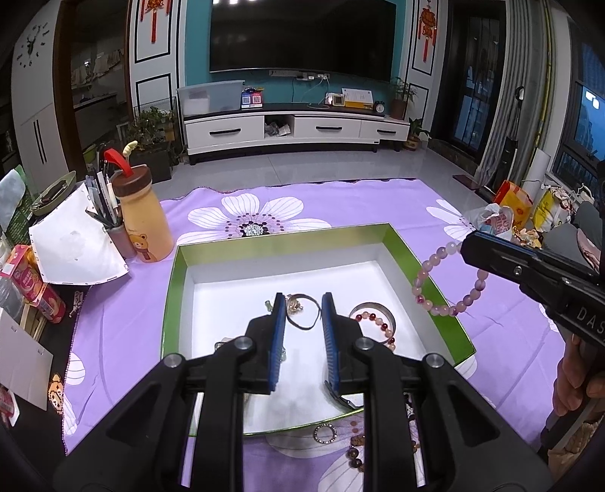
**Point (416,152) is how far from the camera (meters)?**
I'd estimate 2.29 m.

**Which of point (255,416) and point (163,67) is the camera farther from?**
Point (163,67), by depth.

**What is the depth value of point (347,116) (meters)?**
It's 1.74 m away.

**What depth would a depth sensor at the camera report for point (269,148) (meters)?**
It's roughly 1.78 m from the lens.

